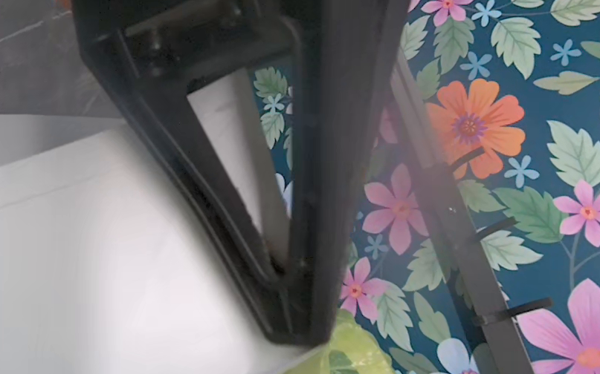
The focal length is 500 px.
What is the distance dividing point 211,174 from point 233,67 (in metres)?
0.022

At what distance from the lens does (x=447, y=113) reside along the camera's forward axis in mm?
664

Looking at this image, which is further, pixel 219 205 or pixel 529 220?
pixel 529 220

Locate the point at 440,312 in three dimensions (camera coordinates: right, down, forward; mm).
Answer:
(153, 131, 619)

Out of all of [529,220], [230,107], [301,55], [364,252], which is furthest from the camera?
[364,252]

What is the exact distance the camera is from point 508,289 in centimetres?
59.9

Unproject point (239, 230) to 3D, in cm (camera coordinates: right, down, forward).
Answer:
(-1.3, 0.8, 10.5)

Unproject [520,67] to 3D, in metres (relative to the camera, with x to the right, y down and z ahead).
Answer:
(0.256, -0.137, 0.643)

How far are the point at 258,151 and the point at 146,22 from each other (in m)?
0.037

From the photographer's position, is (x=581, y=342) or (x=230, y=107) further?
(x=581, y=342)

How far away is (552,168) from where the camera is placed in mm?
607

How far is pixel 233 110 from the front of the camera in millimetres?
114

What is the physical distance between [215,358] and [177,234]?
0.027 metres

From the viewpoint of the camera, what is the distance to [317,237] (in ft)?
0.316

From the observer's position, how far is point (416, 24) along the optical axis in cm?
70.8

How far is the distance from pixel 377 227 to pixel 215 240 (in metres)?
0.576

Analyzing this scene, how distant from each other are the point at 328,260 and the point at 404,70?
61.2 centimetres

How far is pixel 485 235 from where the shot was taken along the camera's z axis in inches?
22.45

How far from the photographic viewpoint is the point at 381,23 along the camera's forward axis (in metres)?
0.091

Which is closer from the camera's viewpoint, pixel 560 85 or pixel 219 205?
pixel 219 205

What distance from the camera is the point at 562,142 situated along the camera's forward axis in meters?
0.609

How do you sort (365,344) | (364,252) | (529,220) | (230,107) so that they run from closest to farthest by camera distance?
(230,107)
(365,344)
(529,220)
(364,252)

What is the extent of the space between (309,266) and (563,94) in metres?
0.605
